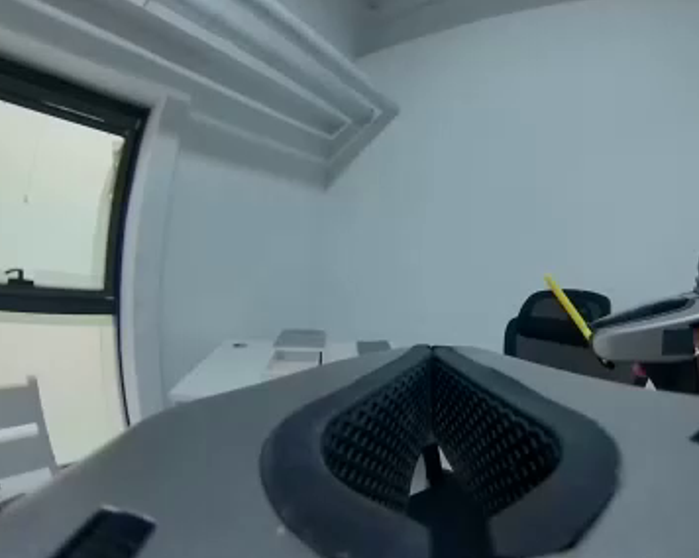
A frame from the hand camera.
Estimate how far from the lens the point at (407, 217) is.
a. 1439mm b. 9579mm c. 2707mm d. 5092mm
a
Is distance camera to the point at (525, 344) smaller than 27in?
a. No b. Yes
a
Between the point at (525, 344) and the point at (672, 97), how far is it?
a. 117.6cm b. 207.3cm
a
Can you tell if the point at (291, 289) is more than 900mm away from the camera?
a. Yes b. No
a
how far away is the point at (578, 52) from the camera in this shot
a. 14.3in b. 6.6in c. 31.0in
c
